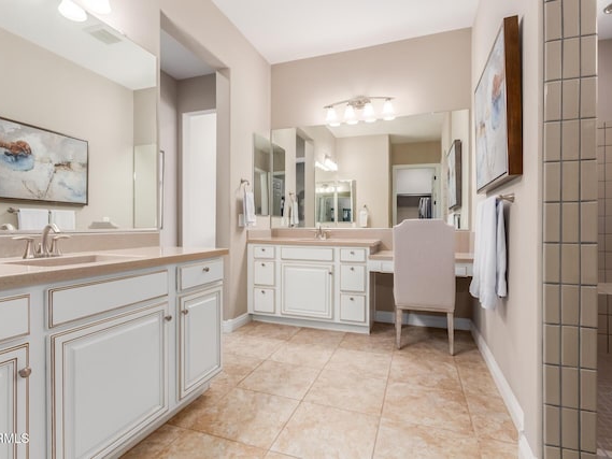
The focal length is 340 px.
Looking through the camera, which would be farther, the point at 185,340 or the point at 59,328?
the point at 185,340

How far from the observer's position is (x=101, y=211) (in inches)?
69.9

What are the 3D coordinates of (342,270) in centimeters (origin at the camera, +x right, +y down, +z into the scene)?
(32, 36, 296)

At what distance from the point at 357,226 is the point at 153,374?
2.46 m

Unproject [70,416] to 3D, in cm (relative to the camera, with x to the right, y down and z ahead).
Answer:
(-76, 60, 106)

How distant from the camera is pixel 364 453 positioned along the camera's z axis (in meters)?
1.43

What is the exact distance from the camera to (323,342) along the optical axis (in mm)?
2778

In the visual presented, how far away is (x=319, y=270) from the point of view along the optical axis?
9.93 ft

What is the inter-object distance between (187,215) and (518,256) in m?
3.37

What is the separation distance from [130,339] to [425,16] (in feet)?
10.7

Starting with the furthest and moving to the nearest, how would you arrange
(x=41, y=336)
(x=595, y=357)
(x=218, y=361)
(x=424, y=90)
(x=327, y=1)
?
1. (x=424, y=90)
2. (x=327, y=1)
3. (x=218, y=361)
4. (x=595, y=357)
5. (x=41, y=336)

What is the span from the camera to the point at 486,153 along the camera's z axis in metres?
2.10

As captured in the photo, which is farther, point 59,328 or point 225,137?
point 225,137

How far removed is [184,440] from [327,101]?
3.16 metres

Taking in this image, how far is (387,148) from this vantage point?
340cm

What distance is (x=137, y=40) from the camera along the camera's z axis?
6.37ft

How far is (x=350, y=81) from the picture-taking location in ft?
11.3

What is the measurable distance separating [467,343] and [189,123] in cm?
368

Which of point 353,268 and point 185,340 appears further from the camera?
point 353,268

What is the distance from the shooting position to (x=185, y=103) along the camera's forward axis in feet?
12.9

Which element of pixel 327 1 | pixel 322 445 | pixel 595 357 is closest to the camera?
pixel 595 357

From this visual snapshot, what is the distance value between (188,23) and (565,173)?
2.49 meters

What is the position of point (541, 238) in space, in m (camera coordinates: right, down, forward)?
(0.85, 0.03, 1.23)
